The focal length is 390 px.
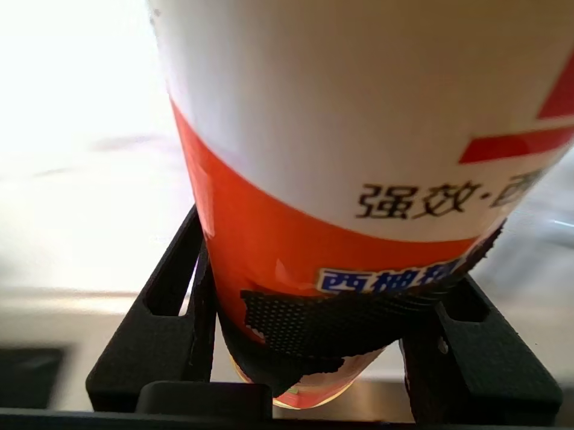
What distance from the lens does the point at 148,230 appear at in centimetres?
46.3

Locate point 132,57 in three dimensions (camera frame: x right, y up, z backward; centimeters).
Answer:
(-12.3, 12.5, -30.3)

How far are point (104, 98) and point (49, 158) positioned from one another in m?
0.10

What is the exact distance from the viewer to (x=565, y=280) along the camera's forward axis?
1.807 feet

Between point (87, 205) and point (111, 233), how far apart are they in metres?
0.05

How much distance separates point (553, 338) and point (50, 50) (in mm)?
738

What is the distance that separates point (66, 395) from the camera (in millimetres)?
514

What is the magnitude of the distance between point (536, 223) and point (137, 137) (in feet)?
1.49

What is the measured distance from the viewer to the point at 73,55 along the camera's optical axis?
0.984 ft

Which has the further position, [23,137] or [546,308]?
[546,308]

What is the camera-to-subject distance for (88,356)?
0.55 meters

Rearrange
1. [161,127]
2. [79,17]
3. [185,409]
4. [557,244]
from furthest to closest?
[557,244]
[161,127]
[79,17]
[185,409]

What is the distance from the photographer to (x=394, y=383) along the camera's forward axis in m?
0.55

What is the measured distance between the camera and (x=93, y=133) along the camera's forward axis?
355 millimetres

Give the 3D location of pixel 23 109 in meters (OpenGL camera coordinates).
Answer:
(-0.235, 0.094, -0.335)

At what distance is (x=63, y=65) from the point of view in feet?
1.00

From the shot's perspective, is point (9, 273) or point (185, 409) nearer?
point (185, 409)
